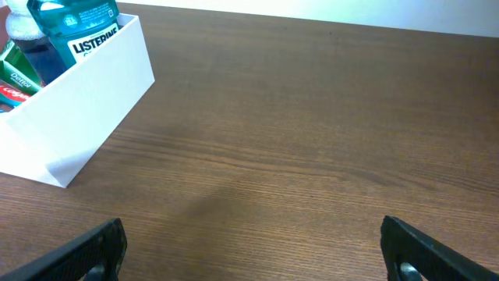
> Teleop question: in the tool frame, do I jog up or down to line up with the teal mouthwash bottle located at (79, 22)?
up
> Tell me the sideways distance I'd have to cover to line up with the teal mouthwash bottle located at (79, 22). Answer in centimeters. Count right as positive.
-17
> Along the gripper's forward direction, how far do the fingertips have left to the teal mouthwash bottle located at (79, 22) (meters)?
0.20
